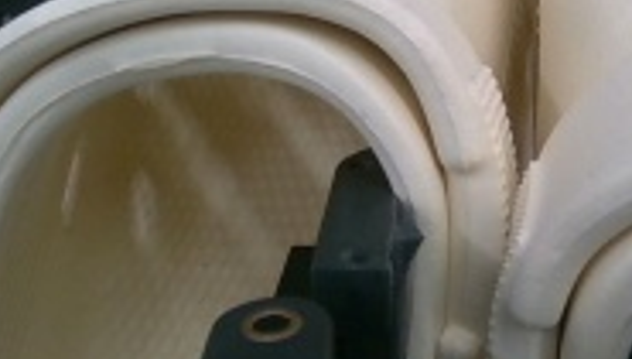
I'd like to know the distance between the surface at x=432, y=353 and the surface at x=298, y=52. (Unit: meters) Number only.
0.039
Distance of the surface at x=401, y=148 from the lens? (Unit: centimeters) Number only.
8.6
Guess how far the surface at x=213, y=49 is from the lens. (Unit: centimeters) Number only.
9.1
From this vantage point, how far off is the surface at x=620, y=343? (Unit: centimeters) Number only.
7.3
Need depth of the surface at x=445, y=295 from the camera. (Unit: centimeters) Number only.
8.8
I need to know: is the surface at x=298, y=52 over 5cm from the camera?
yes
